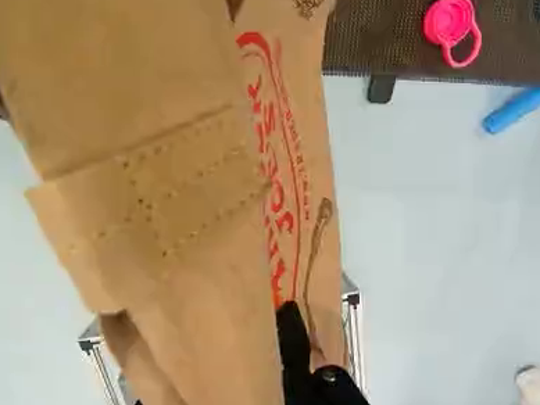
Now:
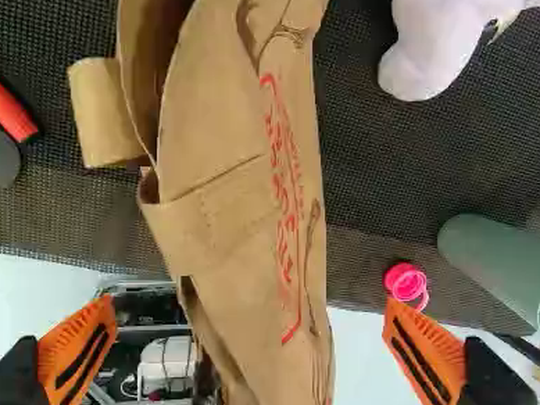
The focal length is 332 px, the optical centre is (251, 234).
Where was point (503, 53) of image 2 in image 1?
out of view
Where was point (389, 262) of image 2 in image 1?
[425, 3]
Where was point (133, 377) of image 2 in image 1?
hidden
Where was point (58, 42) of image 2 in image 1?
out of view
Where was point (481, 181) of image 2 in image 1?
out of view
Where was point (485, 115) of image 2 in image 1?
out of view
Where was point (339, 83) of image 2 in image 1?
out of view
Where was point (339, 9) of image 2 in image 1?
out of view
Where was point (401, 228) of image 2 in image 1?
out of view
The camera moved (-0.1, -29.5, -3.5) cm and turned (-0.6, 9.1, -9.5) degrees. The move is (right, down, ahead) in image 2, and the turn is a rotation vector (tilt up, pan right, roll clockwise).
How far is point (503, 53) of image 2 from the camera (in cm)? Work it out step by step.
Match in image 1: out of view, so can't triangulate
Depth by eye: about 38.7 cm
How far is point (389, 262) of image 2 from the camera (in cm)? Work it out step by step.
Match in image 1: (425, 3)
Lens distortion: small
Without the rotation = (425, 3) rotated by (0.6, -9.1, 9.5) degrees = (396, 41)
Parallax in y = 41 - 262 = -221 px
Pixels from centre = 41 - 234 = -193 px
Depth = (focal length * move down - pixels from centre * move ahead) / parallax = (332 * (-29.5) - (-193) * (-3.5)) / (-221) = (-9794 - 675.5) / (-221) = -10469.5 / (-221) = 47.4 cm
